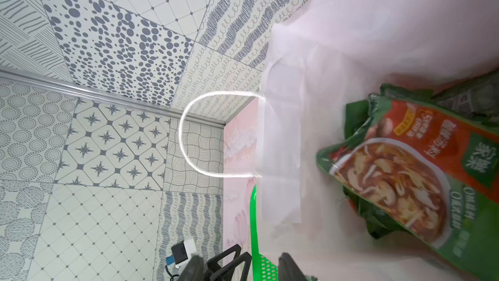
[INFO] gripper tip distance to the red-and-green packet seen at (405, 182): 20 cm.
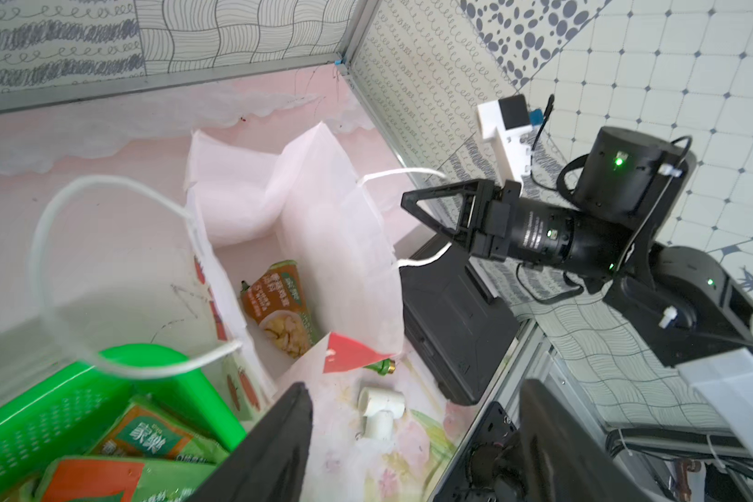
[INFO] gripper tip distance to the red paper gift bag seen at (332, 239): 25 cm.
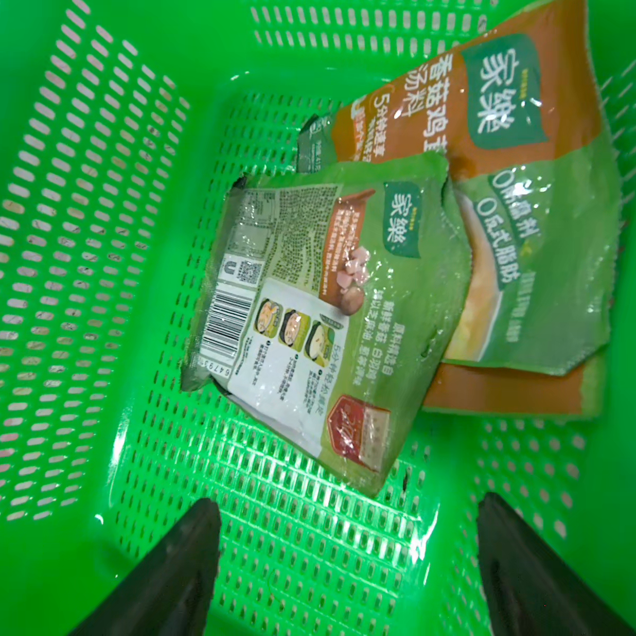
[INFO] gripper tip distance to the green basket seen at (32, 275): 18 cm.
